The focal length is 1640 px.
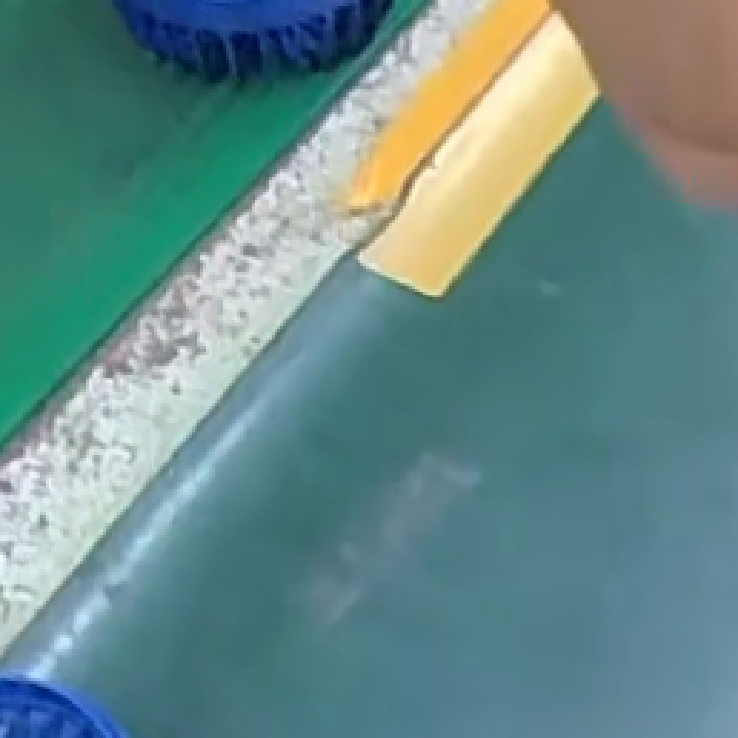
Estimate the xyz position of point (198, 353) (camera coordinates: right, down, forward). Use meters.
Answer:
(-0.041, -0.004, 0.407)

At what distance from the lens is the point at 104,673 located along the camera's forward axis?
1.189ft

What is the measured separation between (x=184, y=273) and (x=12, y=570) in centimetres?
8.9

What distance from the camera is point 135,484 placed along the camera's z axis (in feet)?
1.272

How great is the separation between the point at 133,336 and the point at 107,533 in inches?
2.15

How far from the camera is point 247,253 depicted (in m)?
0.423

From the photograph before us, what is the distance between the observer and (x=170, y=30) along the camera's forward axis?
0.453 m

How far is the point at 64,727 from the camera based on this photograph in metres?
0.334

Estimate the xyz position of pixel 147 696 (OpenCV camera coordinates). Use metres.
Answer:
(-0.048, 0.071, 0.360)

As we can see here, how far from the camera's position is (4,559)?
0.378 meters

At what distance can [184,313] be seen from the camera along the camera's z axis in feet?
1.357

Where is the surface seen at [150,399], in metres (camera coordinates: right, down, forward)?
(-0.052, 0.007, 0.400)

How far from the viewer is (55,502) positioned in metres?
0.385

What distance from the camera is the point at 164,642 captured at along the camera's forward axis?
36.4cm
